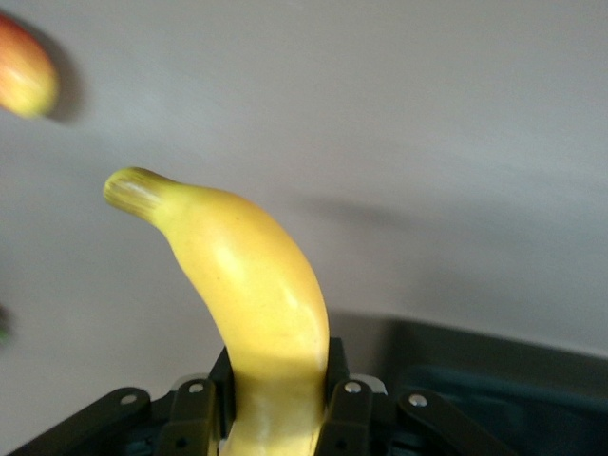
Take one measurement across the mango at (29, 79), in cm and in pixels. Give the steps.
Physical size ≈ 6.0 cm
Edges: (29, 33), (29, 117)
Size in pixels = 117 - 33 = 84 px
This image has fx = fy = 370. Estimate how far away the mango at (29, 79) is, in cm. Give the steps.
Distance = focal length * physical size / size in pixels = 370 * 6.0 / 84 = 26.4 cm
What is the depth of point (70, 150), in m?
0.312
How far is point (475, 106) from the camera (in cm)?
29.8
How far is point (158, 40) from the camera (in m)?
0.294
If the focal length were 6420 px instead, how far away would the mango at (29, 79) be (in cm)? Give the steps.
Distance = focal length * physical size / size in pixels = 6420 * 6.0 / 84 = 458.6 cm
